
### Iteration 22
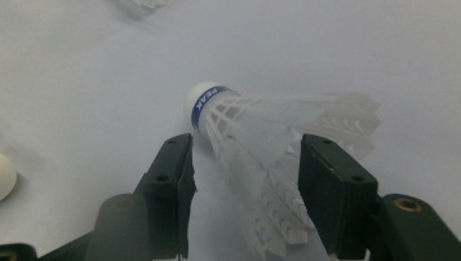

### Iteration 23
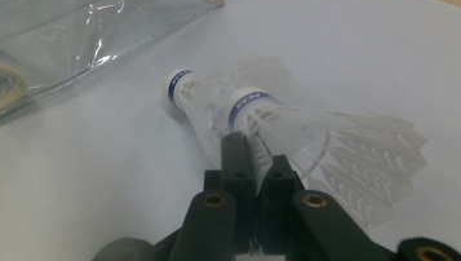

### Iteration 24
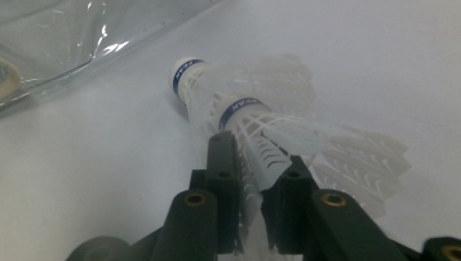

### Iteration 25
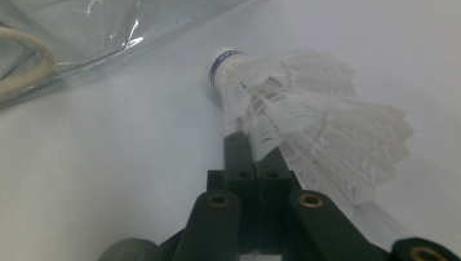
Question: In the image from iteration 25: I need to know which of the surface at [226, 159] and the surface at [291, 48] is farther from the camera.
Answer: the surface at [291, 48]

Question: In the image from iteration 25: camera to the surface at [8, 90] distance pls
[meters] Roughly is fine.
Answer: 0.17 m

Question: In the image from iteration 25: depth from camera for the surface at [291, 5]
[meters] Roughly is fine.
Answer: 0.22 m

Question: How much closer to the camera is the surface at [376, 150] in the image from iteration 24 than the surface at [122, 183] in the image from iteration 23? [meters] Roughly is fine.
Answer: 0.04 m

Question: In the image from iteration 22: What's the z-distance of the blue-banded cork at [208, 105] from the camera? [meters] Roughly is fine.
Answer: 0.12 m

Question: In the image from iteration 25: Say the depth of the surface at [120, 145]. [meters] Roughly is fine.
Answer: 0.16 m

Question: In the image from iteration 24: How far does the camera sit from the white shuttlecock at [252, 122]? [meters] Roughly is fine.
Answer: 0.11 m

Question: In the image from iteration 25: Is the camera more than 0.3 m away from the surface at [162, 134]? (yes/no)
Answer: no

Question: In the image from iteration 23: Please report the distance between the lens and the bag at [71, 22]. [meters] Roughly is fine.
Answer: 0.27 m

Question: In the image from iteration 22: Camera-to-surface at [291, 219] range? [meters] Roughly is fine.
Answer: 0.12 m

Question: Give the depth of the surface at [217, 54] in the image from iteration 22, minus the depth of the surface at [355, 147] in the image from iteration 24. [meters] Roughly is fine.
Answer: 0.06 m

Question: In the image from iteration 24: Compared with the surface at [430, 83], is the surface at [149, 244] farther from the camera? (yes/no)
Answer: no

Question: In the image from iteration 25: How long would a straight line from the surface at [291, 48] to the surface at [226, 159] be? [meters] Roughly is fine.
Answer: 0.13 m

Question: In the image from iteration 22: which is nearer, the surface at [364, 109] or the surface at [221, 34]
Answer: the surface at [364, 109]

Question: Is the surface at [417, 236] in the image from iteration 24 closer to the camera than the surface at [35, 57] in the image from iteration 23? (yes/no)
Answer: yes

